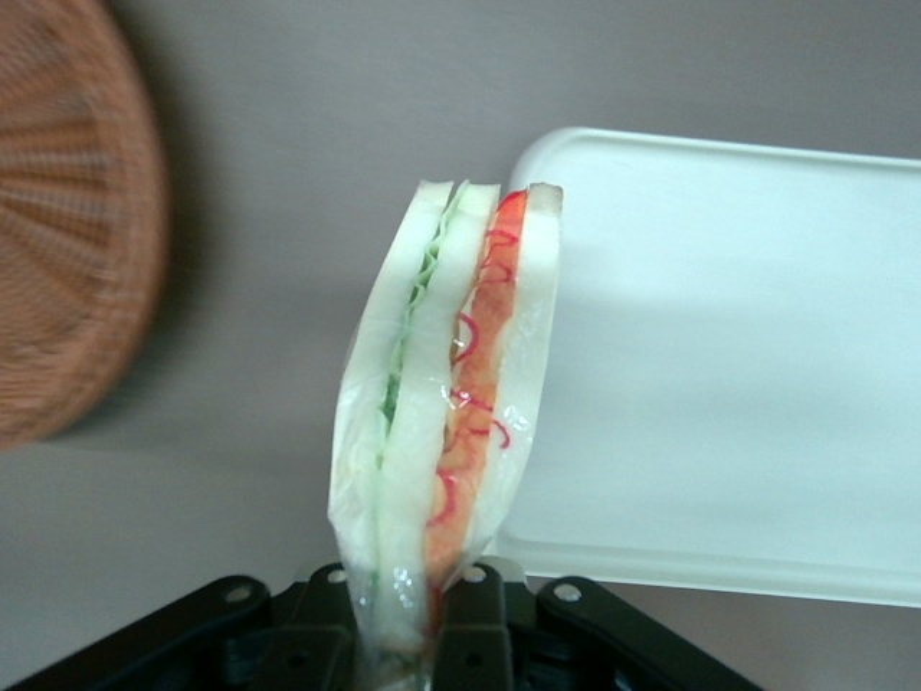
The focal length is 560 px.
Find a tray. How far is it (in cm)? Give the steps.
Position in the image: (727, 445)
Opposite edges: (706, 587), (729, 144)
Apparent size = √((729 - 706)² + (587 - 144)²) = 444 px
True size ≈ 27.1 cm
Distance = focal length × true size / apparent size = 560 × 27.1 / 444 = 34.2 cm
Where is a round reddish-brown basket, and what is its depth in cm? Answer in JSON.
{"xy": [81, 161], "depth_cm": 28.1}
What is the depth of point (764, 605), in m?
0.368
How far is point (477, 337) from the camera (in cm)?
13.5
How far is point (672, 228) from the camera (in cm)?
30.1
